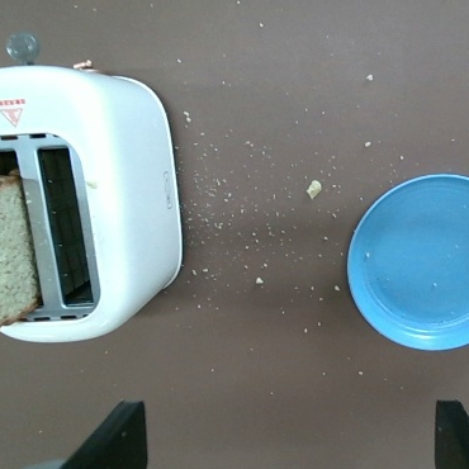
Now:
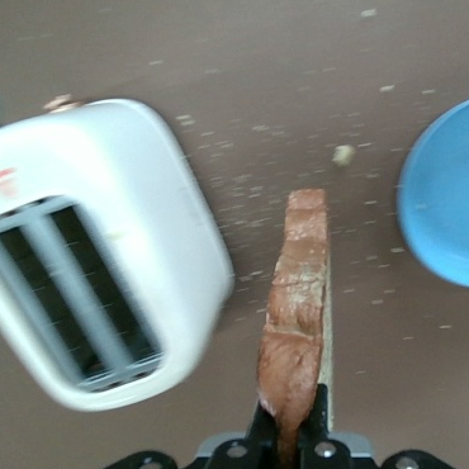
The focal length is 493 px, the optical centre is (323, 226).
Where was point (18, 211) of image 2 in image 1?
[18, 137]
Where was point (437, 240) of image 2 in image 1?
[375, 289]
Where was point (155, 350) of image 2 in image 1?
[88, 299]
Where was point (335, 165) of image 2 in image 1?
[305, 195]
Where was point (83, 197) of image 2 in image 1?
[74, 143]
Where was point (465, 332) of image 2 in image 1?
[377, 384]
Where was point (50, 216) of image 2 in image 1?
[42, 151]
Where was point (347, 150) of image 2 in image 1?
[320, 186]
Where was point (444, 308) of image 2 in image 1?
[364, 355]
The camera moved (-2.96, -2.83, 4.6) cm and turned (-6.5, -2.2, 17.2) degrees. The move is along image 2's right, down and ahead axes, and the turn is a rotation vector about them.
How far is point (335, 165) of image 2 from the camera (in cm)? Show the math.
Match in image 1: (305, 195)
Lens distortion: small
Without the rotation = (305, 195) rotated by (6.5, 2.2, -17.2) degrees = (307, 143)
Parallax in x = 307 - 335 = -28 px
Pixels from centre = 307 - 323 = -16 px
Depth = (focal length × move right - pixels from centre × move ahead) / parallax = (493 × (-2.96) - (-16) × 4.6) / (-28) = (-1459.28 - (-73.6)) / (-28) = -1385.68 / (-28) = 49.5 cm
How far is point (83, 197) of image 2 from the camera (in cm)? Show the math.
Match in image 1: (74, 143)
Lens distortion: small
Without the rotation = (74, 143) rotated by (6.5, 2.2, -17.2) degrees = (72, 163)
Parallax in y = 163 - 197 = -34 px
Pixels from centre = 163 - 226 = -63 px
Depth = (focal length × move down - pixels from centre × move ahead) / parallax = (493 × (-2.83) - (-63) × 4.6) / (-34) = (-1395.19 - (-289.8)) / (-34) = -1105.39 / (-34) = 32.5 cm
